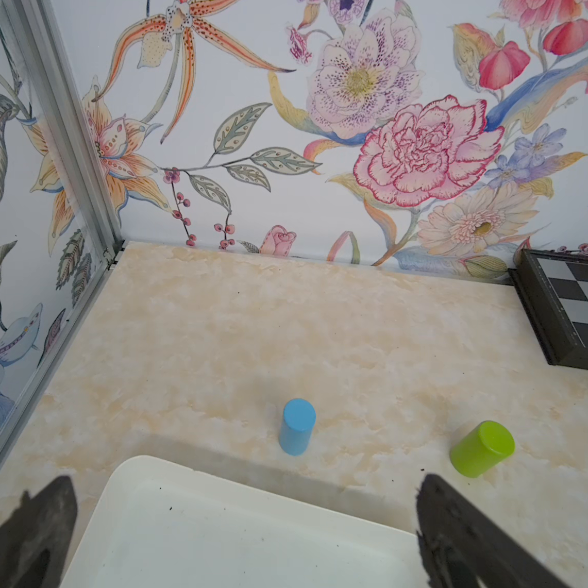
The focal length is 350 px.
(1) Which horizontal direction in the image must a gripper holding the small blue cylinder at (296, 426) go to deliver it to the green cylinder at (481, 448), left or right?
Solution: right
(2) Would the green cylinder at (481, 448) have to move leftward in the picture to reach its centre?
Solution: yes
